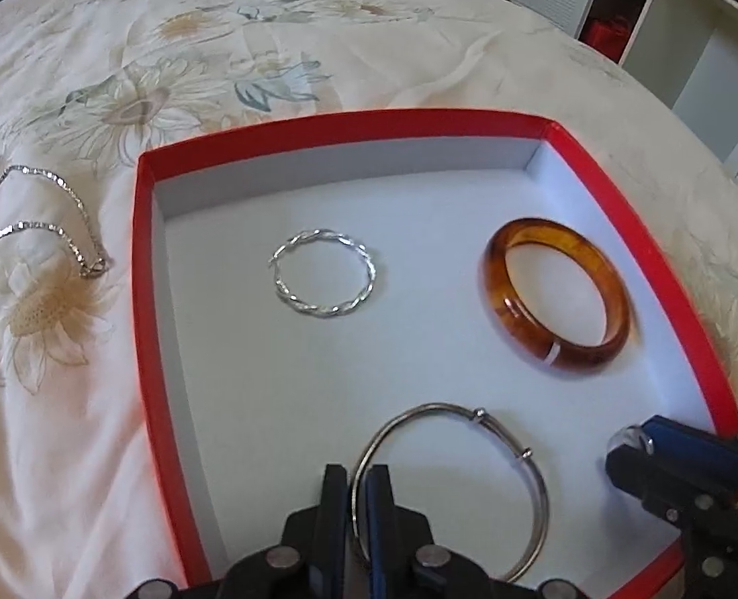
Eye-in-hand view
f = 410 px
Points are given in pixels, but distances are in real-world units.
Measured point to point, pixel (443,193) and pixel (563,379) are 4.1 inches apart.
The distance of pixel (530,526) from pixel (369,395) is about 2.9 inches.
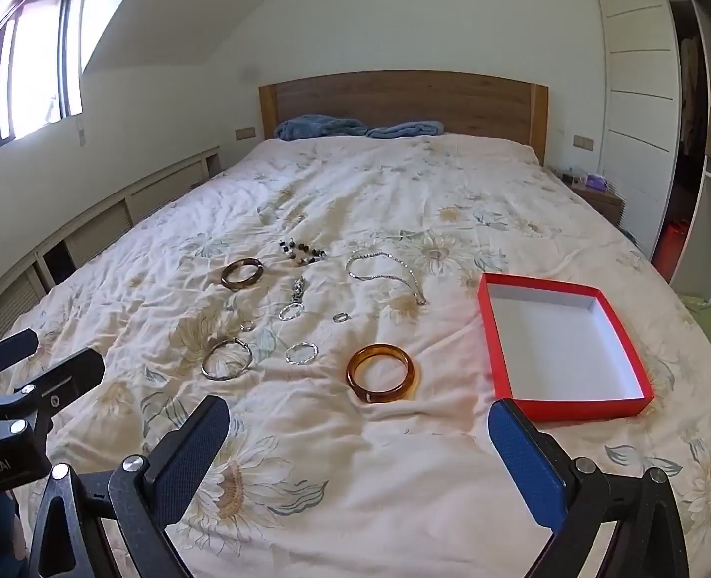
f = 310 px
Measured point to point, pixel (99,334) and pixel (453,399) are 21.9 inches apart.
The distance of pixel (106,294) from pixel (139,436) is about 16.8 inches.
